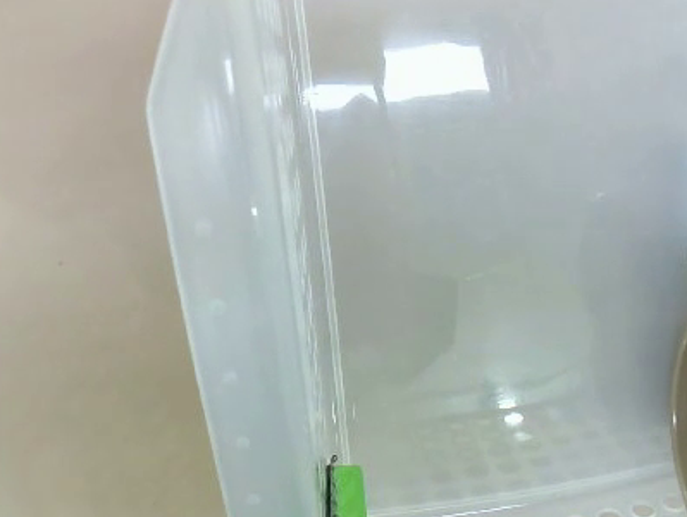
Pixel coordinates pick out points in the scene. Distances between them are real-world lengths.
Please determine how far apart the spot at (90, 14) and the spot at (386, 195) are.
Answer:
It's about 107 mm.
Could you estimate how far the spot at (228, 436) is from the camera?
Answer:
Roughly 83 mm from the viewpoint.
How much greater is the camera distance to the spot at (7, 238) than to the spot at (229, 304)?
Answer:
115 mm.
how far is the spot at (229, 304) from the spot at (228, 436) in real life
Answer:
roughly 19 mm
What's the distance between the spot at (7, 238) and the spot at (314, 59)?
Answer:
Approximately 119 mm.
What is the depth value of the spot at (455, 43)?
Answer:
Estimated at 170 mm.
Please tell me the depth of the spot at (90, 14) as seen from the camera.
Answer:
The camera is 171 mm from the spot at (90, 14).
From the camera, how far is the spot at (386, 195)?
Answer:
183 mm, roughly.
